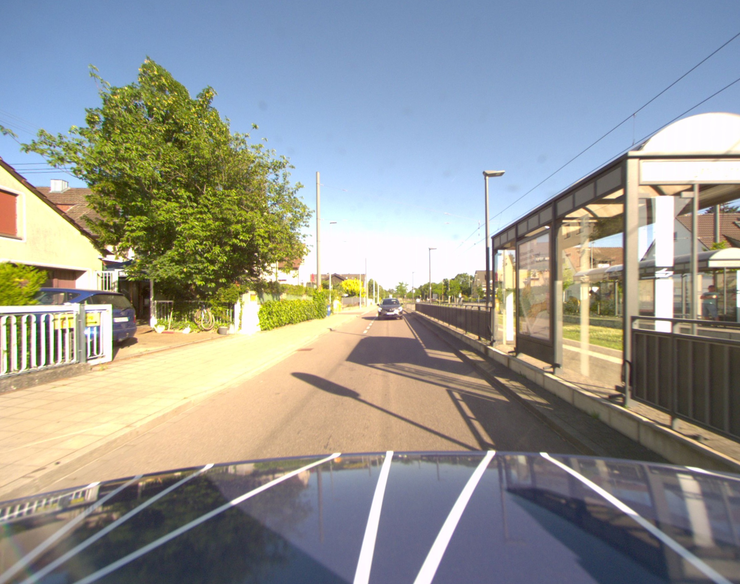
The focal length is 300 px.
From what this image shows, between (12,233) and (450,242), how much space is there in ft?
66.6

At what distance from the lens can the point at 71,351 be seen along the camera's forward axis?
581 centimetres

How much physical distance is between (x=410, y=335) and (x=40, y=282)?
10.5 meters

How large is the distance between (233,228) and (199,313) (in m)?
4.04

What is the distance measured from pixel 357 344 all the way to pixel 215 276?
224 inches

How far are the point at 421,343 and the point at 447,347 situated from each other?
1601 mm

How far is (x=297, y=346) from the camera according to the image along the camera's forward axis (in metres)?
10.9

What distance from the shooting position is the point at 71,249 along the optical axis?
447 inches

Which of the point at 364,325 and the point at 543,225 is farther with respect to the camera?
the point at 364,325

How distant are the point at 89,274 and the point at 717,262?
23448mm

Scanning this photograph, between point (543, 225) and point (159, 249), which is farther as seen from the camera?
point (159, 249)

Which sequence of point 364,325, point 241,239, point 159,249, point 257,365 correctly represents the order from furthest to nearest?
point 364,325 → point 159,249 → point 241,239 → point 257,365

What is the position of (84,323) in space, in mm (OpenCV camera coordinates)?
(-5508, 623, 6234)

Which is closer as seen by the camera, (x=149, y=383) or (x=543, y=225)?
(x=543, y=225)

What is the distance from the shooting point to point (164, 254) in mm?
11938

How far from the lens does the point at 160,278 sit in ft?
32.6

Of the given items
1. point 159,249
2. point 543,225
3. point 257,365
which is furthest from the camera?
point 159,249

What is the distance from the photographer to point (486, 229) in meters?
7.93

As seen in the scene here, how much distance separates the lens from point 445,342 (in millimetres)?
10020

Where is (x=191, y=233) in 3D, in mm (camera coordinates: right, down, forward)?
(-5029, -1648, 8980)

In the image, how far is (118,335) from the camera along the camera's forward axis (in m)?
8.13

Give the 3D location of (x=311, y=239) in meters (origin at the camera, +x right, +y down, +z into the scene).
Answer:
(-2.39, -2.18, 12.87)

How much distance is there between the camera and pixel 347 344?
1134cm
